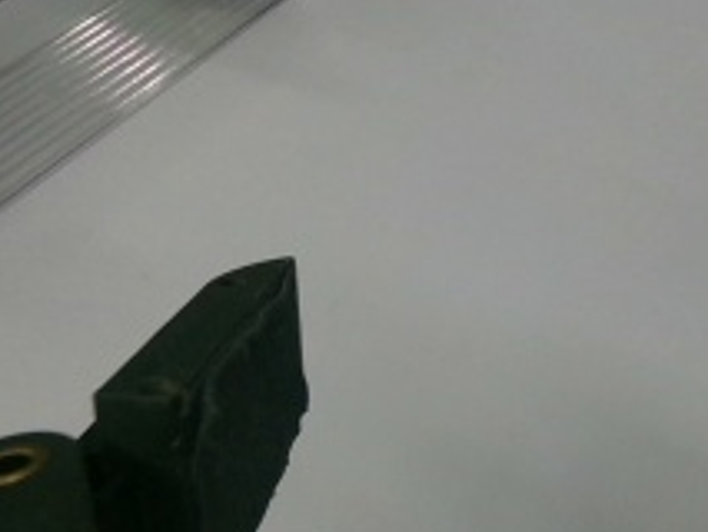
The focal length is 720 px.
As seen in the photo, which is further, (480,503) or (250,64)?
(250,64)

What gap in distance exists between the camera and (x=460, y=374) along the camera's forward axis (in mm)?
227

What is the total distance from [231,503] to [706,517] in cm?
15.5

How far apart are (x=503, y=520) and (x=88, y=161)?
0.244m

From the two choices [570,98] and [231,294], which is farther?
[570,98]

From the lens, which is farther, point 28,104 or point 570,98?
point 28,104

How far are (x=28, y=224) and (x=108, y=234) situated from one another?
0.126ft

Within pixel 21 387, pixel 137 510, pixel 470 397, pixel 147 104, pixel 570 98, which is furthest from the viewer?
pixel 147 104

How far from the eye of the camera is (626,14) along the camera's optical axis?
327 mm

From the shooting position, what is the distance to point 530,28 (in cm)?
33.8

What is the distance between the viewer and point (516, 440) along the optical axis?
0.681ft

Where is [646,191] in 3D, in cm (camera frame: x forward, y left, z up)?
(25.6, -10.9, 2.8)

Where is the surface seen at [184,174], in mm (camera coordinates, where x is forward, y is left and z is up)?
(321, 69, 39)

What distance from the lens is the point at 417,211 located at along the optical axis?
0.277 meters

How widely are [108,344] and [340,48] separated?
179mm

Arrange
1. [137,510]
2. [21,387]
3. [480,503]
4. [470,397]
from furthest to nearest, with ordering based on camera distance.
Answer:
[21,387] > [470,397] > [480,503] > [137,510]

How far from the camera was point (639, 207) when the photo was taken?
0.826 ft

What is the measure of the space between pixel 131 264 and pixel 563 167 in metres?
0.170

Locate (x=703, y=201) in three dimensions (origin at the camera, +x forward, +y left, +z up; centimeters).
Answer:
(24.7, -12.7, 2.4)

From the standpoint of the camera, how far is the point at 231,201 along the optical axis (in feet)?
0.999

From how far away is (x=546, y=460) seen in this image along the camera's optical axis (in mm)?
202

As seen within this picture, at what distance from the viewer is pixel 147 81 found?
1.223ft

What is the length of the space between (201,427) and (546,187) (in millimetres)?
223
